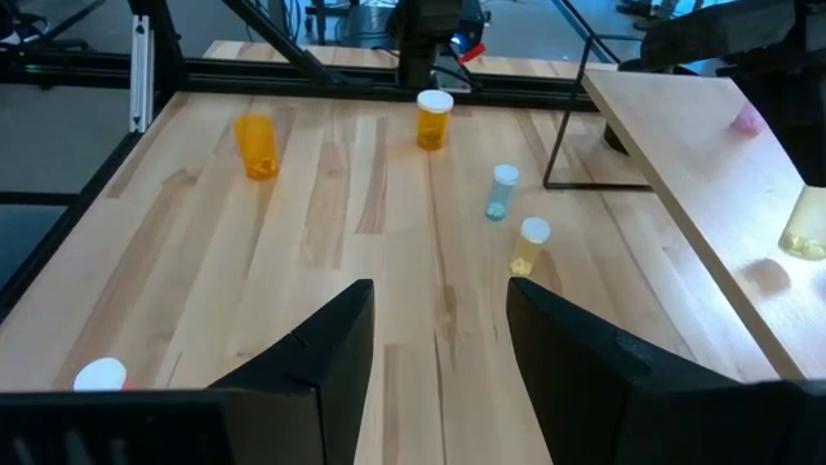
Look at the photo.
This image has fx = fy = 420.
(1) Facing the lens head-on, would the yellowish bottle seen at [802, 244] be off to your left or right?
Solution: Left
(2) Suppose the yellowish bottle seen at [802, 244] were placed in the bluish bottle seen at [506, 173]'s spot. Would it appear smaller in the camera image than it does now?
Solution: Yes
(3) Ignoring the half of the frame that the yellowish bottle seen at [802, 244] is in, which half remains to look at, left or right?
Solution: Left
